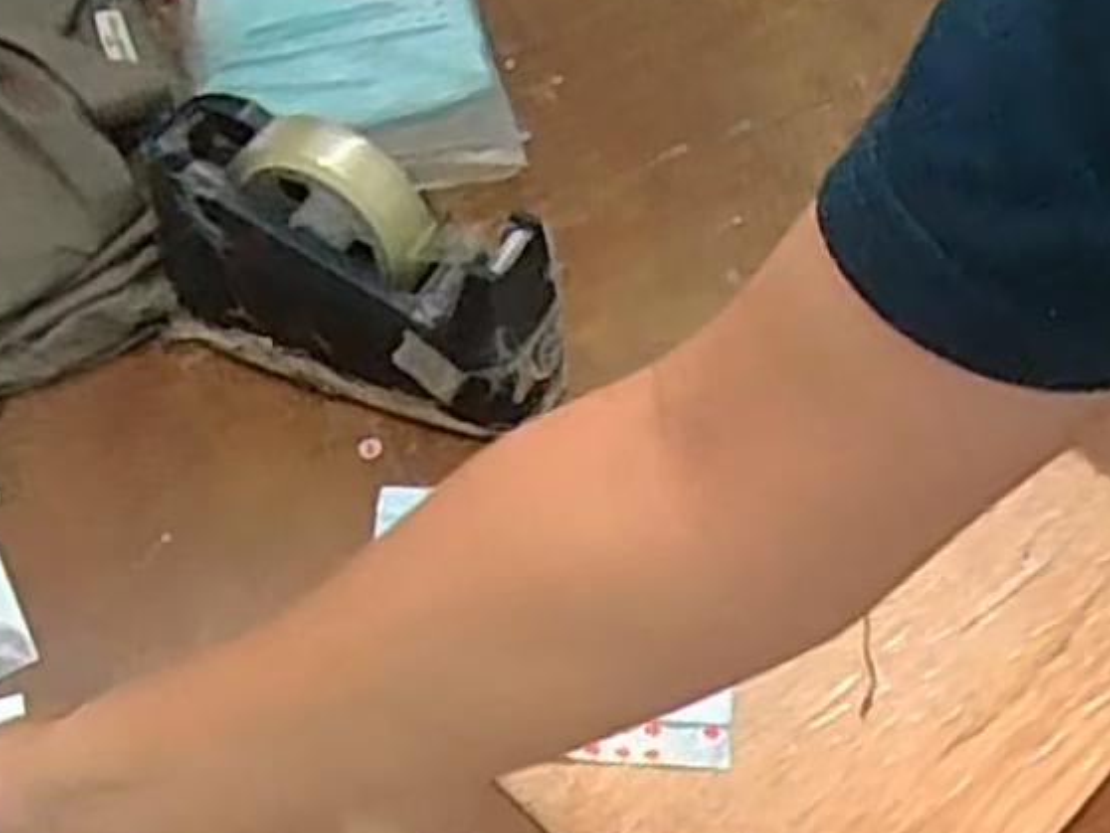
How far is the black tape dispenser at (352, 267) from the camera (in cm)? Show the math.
Edges: (147, 188), (563, 345)
True span ≈ 20.9 cm
Span in pixels = √((563 − 147)² + (345 − 188)²) = 445 px
Focal length ≈ 1360 px
Distance = focal length × true span / span in pixels = 1360 × 20.9 / 445 = 63.9 cm
